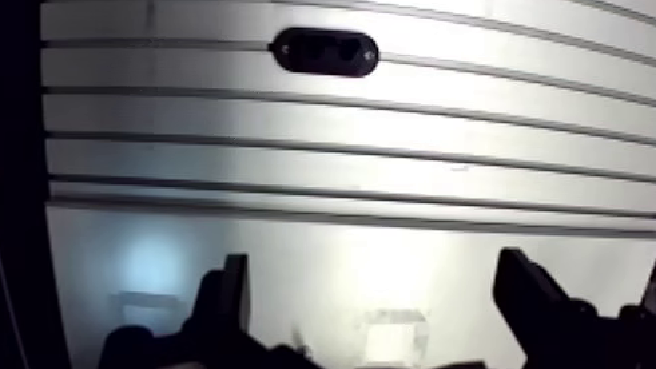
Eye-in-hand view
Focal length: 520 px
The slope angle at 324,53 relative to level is 6 degrees.
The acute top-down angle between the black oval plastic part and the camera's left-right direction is 5 degrees.
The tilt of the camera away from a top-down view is 18 degrees.
